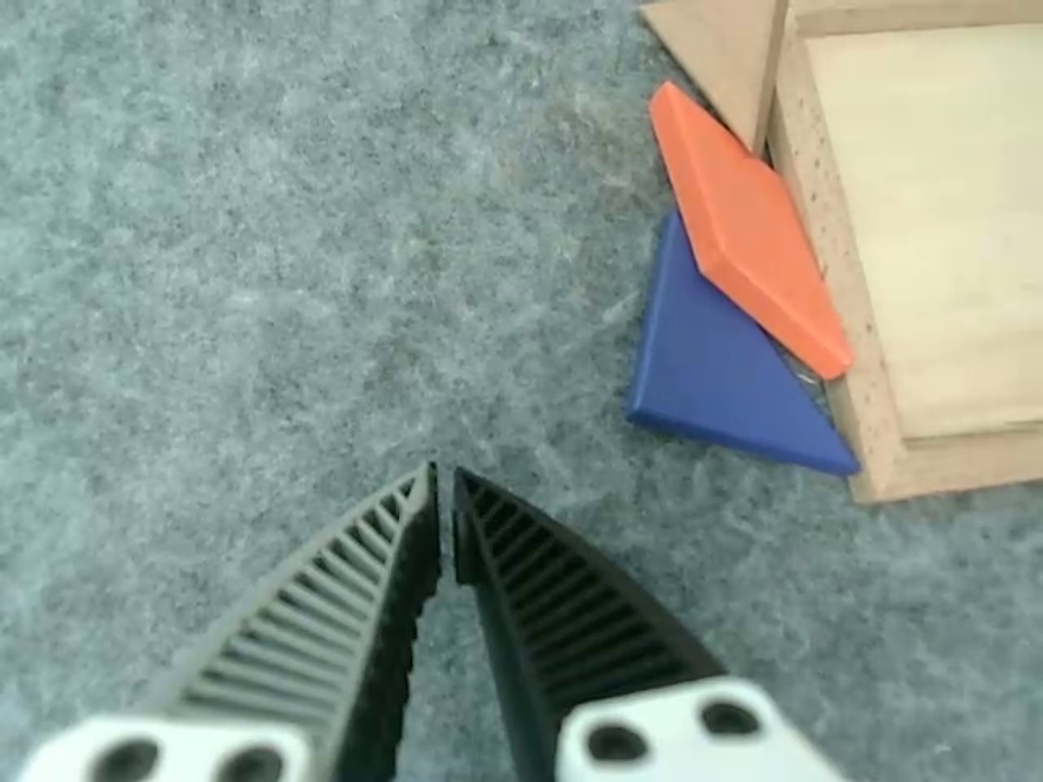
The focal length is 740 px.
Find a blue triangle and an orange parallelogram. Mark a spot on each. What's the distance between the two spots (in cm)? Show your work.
Blue triangle: pixel (714, 382), depth ~ 14.1 cm
Orange parallelogram: pixel (755, 253), depth ~ 14.3 cm
Difference in the image plane ~ 2.6 cm
Depth difference = 14.3 - 14.1 = 0.2 cm
Distance = sqrt(difference in the image plane**2 + depth difference**2) = sqrt(2.6**2 + 0.2**2) = 2.6 cm
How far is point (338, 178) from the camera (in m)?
0.150
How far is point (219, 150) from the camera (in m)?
0.149
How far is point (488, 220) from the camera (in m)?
0.150
